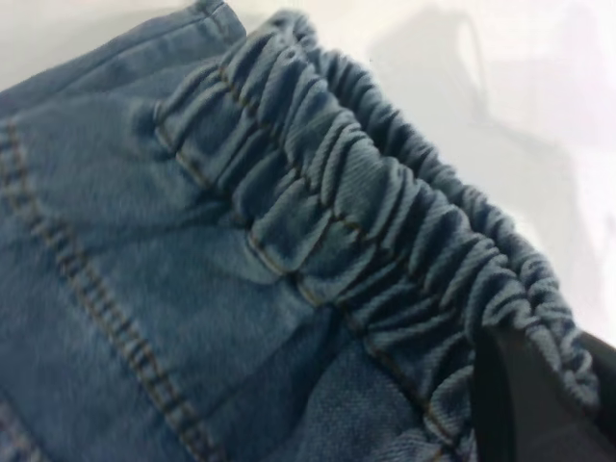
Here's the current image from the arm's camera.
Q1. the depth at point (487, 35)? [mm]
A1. Looks like 479 millimeters.

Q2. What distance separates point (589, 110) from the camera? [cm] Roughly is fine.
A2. Depth: 55 centimeters.

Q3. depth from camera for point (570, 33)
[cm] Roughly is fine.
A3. Its depth is about 55 centimeters.

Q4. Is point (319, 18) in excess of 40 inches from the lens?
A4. No

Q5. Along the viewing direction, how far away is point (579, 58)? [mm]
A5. It's roughly 553 millimeters from the lens.

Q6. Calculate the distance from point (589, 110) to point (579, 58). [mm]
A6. It's about 51 millimeters.

